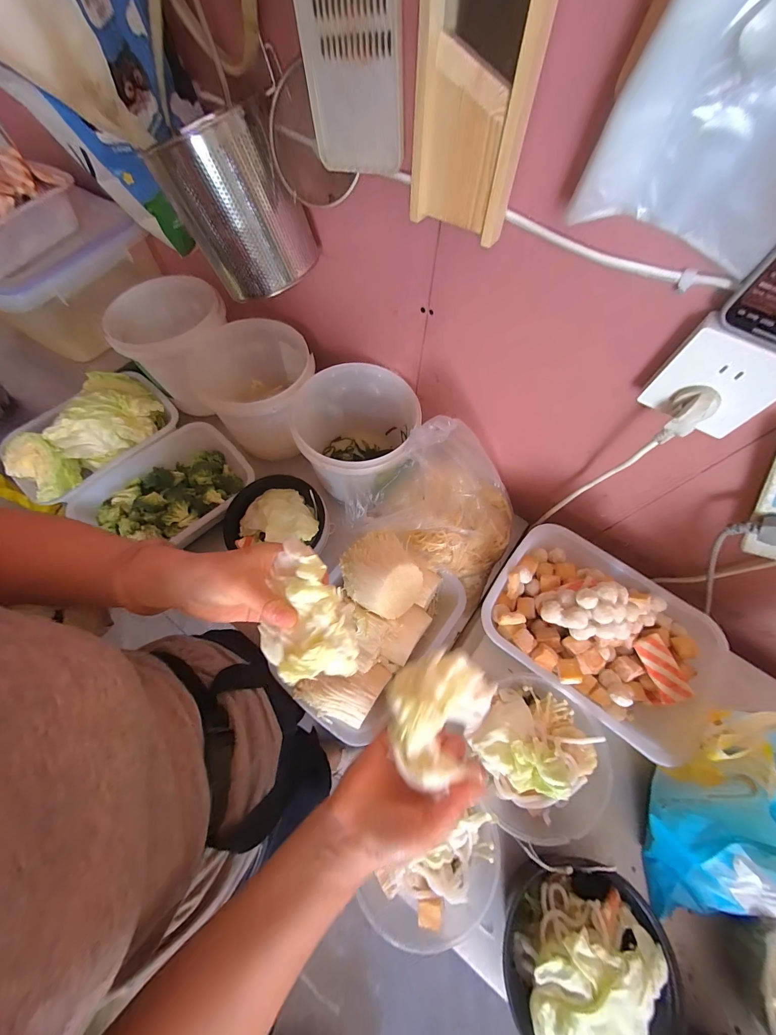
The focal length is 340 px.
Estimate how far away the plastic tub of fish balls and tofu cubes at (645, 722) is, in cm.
44.9
